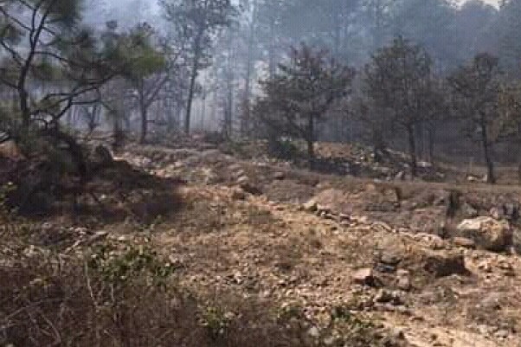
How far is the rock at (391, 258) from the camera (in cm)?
979.7
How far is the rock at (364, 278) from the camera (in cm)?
885.9
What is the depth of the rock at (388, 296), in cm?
828.1
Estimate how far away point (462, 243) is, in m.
11.39
